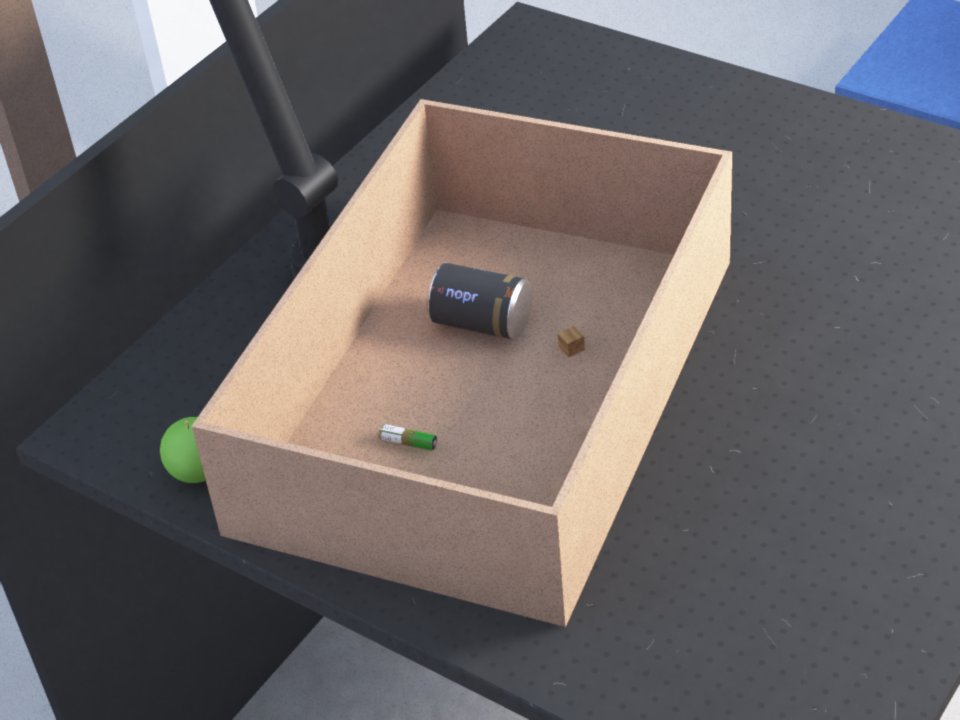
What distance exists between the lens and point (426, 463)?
200.9 centimetres

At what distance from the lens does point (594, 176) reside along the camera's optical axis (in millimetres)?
2202

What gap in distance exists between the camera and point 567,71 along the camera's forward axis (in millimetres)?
2555

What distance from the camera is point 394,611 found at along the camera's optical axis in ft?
6.108

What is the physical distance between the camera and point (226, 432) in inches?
72.10

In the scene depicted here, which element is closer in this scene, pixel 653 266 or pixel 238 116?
pixel 653 266

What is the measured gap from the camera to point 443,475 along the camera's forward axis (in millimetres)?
1993

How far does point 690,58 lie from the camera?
8.383 ft

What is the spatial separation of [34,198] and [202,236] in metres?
0.328

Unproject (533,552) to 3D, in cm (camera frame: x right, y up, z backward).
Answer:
(5.3, -19.0, -176.6)

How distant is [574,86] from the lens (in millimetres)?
2527

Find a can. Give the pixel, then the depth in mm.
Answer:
(479, 300), 2108 mm

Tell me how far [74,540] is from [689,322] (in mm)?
904

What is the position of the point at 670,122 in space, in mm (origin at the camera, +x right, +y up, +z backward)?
(260, 324, -2447)

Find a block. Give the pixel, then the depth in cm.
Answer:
[571, 341], 210.4 cm

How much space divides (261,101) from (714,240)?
0.557m

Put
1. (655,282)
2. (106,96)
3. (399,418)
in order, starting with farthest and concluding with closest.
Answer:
(106,96)
(655,282)
(399,418)

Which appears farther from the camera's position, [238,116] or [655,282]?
[238,116]

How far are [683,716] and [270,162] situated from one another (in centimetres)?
109.7
